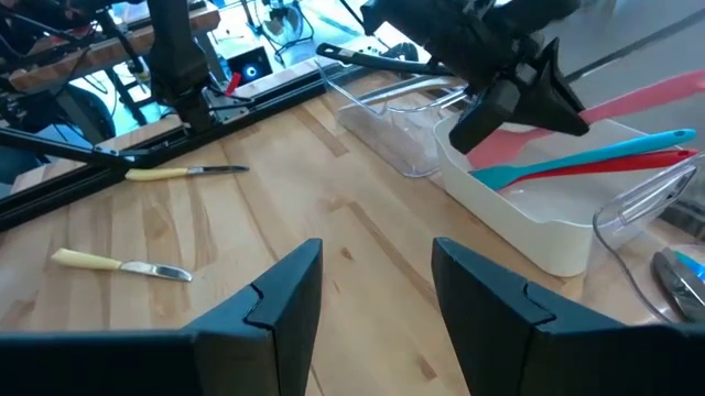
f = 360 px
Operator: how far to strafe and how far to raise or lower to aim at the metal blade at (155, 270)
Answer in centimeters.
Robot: 24.5 centimetres to the left, 17.9 centimetres down.
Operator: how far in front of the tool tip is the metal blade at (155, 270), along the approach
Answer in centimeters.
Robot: 27.3 centimetres.
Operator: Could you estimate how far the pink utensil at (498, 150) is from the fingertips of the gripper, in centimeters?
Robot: 32.9 centimetres.
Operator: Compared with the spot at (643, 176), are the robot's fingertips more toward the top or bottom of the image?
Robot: Bottom.
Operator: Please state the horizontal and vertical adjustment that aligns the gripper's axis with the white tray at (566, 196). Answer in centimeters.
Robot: 22.2 centimetres to the right, 8.0 centimetres down.
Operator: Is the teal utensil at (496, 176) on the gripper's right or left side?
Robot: Right.
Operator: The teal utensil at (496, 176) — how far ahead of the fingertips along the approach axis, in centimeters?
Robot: 27.7 centimetres.
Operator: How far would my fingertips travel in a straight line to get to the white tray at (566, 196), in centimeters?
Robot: 35.4 centimetres.
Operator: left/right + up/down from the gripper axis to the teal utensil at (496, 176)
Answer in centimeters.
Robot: 14.7 centimetres to the right, 6.2 centimetres down.
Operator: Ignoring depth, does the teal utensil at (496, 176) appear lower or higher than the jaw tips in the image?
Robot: Higher.
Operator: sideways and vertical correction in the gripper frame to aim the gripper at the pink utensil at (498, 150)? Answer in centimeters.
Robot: 15.1 centimetres to the right, 3.6 centimetres down.
